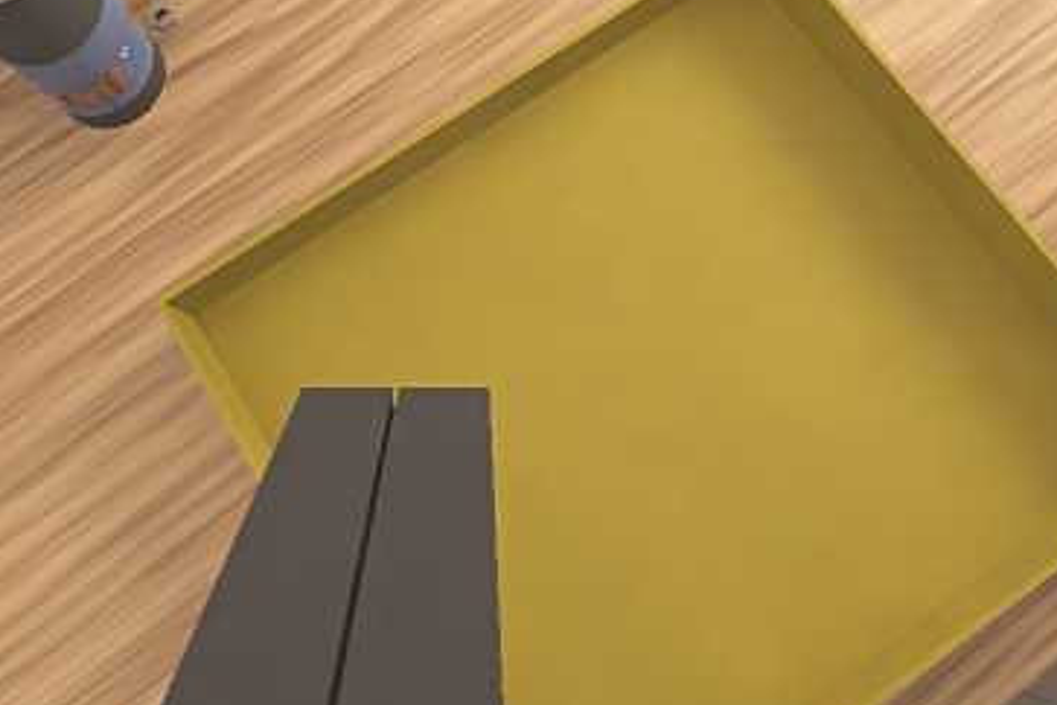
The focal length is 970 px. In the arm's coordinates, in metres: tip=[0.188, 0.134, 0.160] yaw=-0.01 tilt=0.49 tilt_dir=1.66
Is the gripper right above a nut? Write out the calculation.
Nut: at (158, 13)
Going straight down, the gripper lands at: (479, 468)
Offset right in the image: about -0.135 m
Offset up in the image: about 0.189 m
Image right, in the arm's axes = (cos(yaw), sin(yaw)) = (cos(-0.01), sin(-0.01)) = (1.000, -0.010)
Image up, in the arm's axes = (-sin(yaw), cos(yaw)) = (0.010, 1.000)
Move = offset right * image right + offset up * image up = -0.135 * (1.000, -0.010) + 0.189 * (0.010, 1.000) = (-0.133, 0.190) m
New position = tip + move = (0.188, 0.134) + (-0.133, 0.190) = (0.055, 0.324) m
Distance to move = sqrt((-0.133)^2 + 0.190^2) = 0.232 m
Lined up (within 0.02 m)? 0.232 >= 0.02, so no
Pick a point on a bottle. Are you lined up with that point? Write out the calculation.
Bottle: at (48, 16)
Going straight down, the gripper lands at: (479, 468)
Offset right in the image: about -0.140 m
Offset up in the image: about 0.148 m
Image right, in the arm's axes = (cos(yaw), sin(yaw)) = (cos(-0.01), sin(-0.01)) = (1.000, -0.010)
Image up, in the arm's axes = (-sin(yaw), cos(yaw)) = (0.010, 1.000)
Move = offset right * image right + offset up * image up = -0.140 * (1.000, -0.010) + 0.148 * (0.010, 1.000) = (-0.139, 0.149) m
New position = tip + move = (0.188, 0.134) + (-0.139, 0.149) = (0.049, 0.283) m
Distance to move = sqrt((-0.139)^2 + 0.149^2) = 0.204 m
Lined up (within 0.02 m)? 0.204 >= 0.02, so no
